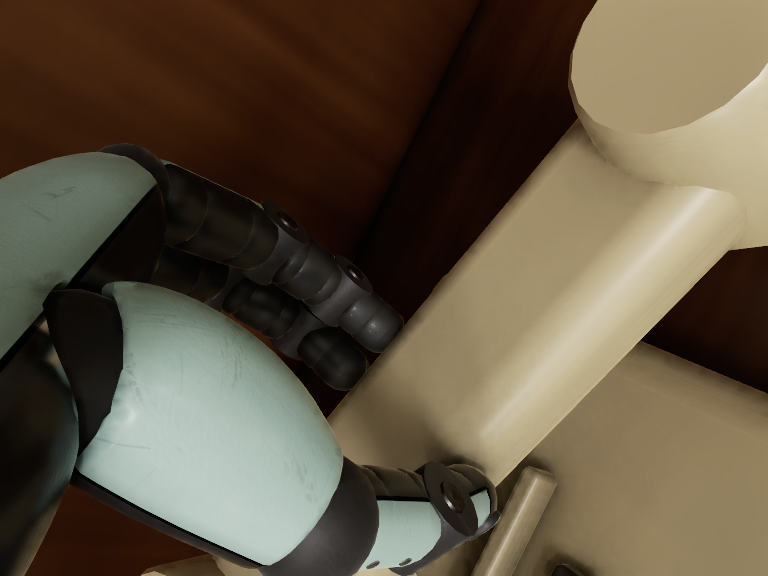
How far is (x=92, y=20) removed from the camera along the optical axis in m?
0.24

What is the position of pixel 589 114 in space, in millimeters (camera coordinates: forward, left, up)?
(123, -36, 30)

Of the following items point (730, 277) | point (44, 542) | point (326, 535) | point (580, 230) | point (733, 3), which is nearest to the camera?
point (326, 535)

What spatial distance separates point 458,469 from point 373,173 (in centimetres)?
21.9

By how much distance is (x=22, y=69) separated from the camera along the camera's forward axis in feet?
0.75

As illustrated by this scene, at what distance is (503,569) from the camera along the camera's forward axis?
0.19 m

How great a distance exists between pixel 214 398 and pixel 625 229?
8.2 centimetres

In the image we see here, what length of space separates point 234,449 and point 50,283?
27 millimetres

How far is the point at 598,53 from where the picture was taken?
12.6 centimetres

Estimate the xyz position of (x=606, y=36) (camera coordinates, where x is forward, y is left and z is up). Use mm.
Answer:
(126, -40, 45)

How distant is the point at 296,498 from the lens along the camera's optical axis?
0.09m

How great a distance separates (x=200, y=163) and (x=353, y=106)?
76mm

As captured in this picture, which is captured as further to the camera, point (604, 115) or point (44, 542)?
point (44, 542)

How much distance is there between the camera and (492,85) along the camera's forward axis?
319mm

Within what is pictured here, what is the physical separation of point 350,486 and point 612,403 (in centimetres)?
11.9

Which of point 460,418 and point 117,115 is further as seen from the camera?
point 117,115

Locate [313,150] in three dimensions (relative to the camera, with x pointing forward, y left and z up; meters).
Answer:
(0.308, 0.031, 0.060)

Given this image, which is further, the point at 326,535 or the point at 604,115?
the point at 604,115

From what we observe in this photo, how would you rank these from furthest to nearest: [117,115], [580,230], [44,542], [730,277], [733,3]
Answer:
[44,542], [117,115], [730,277], [580,230], [733,3]

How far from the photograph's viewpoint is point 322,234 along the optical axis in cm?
32.6

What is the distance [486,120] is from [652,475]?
0.18 metres

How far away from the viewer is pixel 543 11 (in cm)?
31.3

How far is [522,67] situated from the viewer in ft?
1.02
